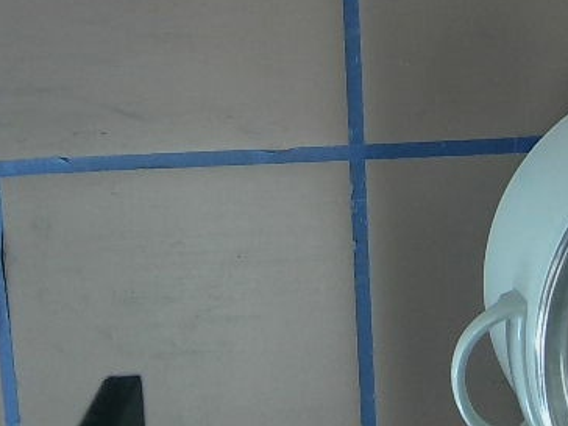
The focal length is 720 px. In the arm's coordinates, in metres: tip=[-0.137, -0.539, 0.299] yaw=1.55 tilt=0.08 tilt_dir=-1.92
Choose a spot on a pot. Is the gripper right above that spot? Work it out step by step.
Pot: at (532, 237)
Going straight down, the gripper lands at: (359, 183)
Offset right in the image ≈ 0.084 m
Offset up in the image ≈ -0.010 m
Image right, in the arm's axes = (cos(yaw), sin(yaw)) = (cos(1.55), sin(1.55)) = (0.021, 1.000)
Image up, in the arm's axes = (-sin(yaw), cos(yaw)) = (-1.000, 0.021)
Move = offset right * image right + offset up * image up = 0.084 * (0.021, 1.000) + (-0.010) * (-1.000, 0.021) = (0.012, 0.084) m
Target = tip + move = (-0.137, -0.539) + (0.012, 0.084) = (-0.125, -0.455) m
Length of the move = sqrt(0.012^2 + 0.084^2) = 0.085 m
Lined up (within 0.02 m)? 0.085 >= 0.02, so no
